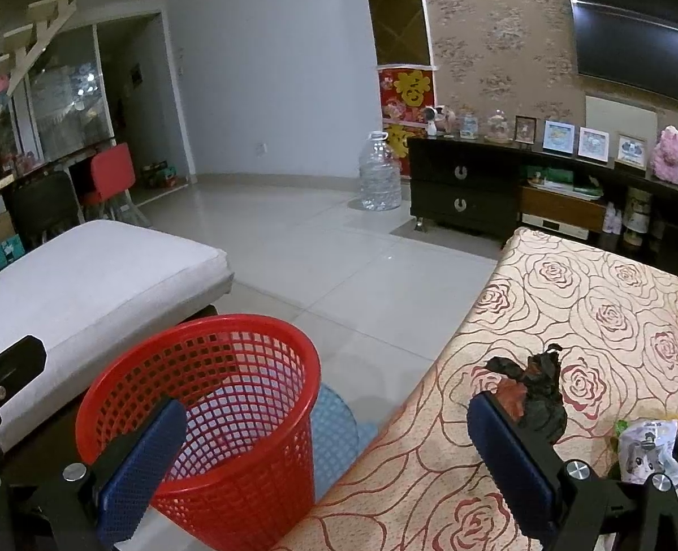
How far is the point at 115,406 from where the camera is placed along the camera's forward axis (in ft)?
0.843

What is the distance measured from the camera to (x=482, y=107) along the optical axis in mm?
1528

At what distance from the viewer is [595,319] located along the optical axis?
13.78 inches

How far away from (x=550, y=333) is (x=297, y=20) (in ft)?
7.972

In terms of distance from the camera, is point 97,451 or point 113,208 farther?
point 113,208

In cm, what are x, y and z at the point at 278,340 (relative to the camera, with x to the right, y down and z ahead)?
(-5.5, 5.9, 31.2)

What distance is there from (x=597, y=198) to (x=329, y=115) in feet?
5.523

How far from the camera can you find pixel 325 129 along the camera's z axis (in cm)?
221.7

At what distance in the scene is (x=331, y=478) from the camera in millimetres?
336

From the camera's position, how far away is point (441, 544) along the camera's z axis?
17.3 cm

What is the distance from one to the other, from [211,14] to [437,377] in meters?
3.335

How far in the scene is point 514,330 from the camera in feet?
1.170

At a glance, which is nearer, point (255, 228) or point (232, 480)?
point (232, 480)

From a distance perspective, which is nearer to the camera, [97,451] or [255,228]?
[97,451]

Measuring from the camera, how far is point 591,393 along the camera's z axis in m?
0.260

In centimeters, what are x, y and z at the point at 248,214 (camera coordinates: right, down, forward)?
(-57.5, -39.8, 216.7)

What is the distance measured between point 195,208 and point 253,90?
3.446ft

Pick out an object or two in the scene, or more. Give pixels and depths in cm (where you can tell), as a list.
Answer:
- basket (217, 415): 35.5 cm
- dark crumpled wrapper (534, 388): 21.6 cm
- rose-patterned cloth (613, 325): 33.4 cm
- white printed packet (647, 447)
